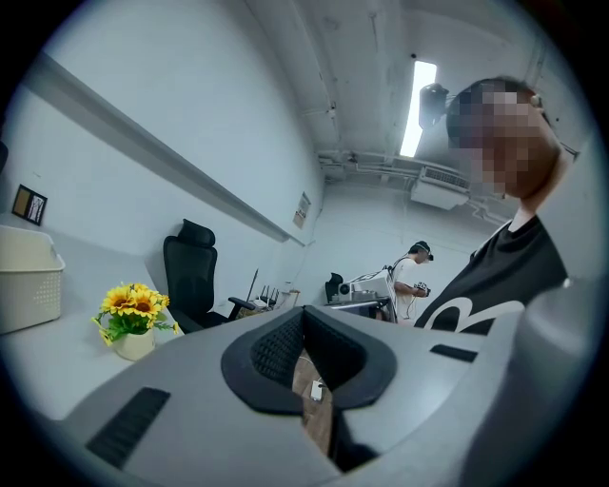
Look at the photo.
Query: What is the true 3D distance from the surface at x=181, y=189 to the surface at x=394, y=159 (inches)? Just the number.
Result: 113.3
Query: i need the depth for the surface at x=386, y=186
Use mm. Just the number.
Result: 2615
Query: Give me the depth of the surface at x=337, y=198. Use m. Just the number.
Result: 2.883
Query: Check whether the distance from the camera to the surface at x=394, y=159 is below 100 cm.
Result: no
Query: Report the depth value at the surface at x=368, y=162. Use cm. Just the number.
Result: 226.6
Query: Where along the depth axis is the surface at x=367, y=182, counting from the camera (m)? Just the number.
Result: 2.755
